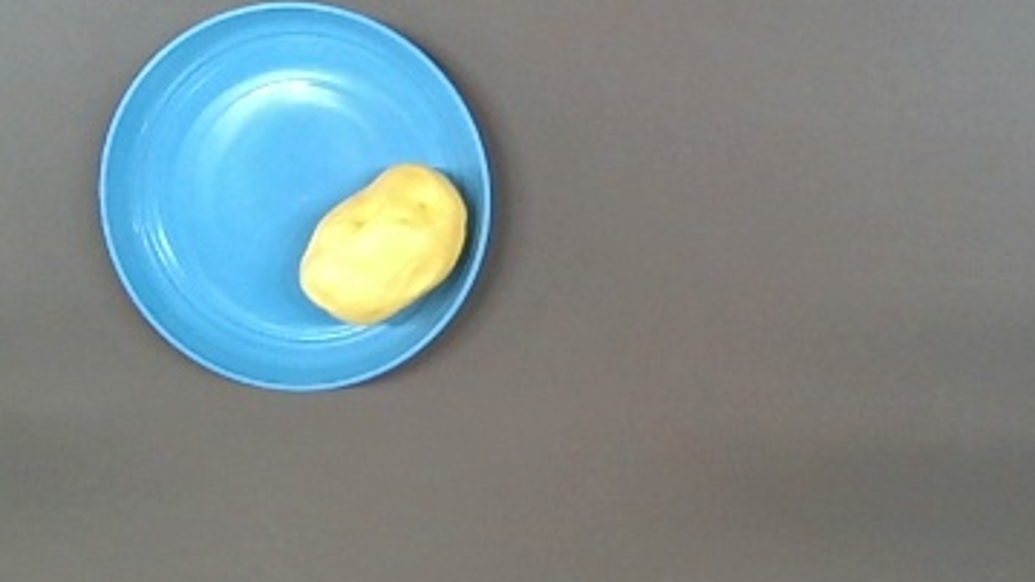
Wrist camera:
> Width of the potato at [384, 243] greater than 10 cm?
no
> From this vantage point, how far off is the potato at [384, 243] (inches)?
21.3 in
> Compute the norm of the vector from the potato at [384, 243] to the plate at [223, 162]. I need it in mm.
108 mm
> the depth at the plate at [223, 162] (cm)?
58.3 cm
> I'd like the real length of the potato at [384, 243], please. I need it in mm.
89 mm
